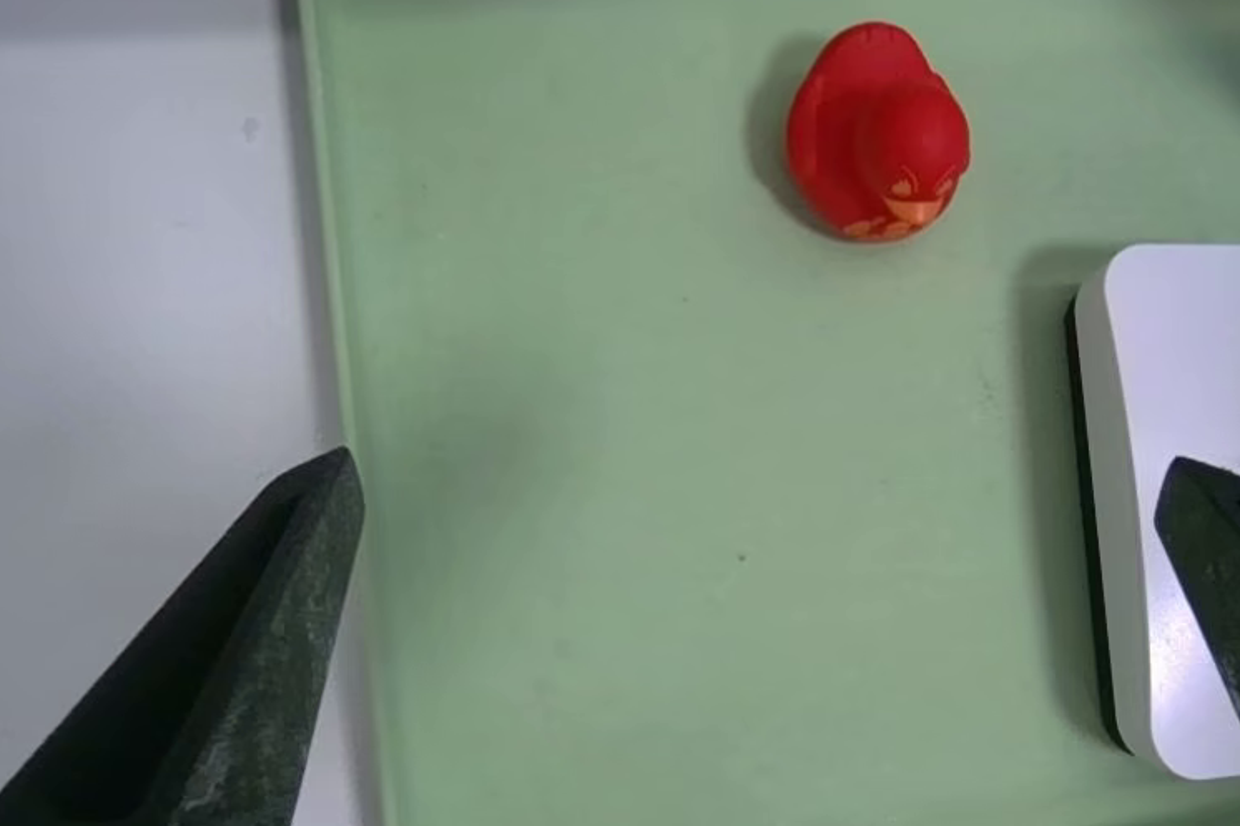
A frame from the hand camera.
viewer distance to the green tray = 0.26 m.
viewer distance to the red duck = 0.24 m.
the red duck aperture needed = 0.04 m.
